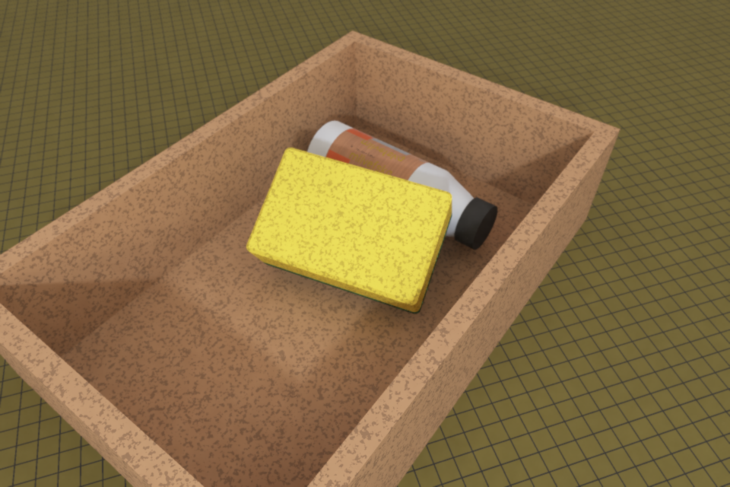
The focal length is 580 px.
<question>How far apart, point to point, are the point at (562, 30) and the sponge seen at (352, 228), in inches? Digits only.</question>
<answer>15.2</answer>
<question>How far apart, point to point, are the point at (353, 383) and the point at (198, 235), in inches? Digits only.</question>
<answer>5.6</answer>
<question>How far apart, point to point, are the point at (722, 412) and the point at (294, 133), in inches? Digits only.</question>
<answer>12.0</answer>
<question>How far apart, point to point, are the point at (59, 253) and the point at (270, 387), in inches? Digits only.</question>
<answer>5.0</answer>
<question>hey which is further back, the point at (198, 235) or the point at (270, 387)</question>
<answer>point at (198, 235)</answer>
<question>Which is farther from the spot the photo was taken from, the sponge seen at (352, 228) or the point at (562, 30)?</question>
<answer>point at (562, 30)</answer>
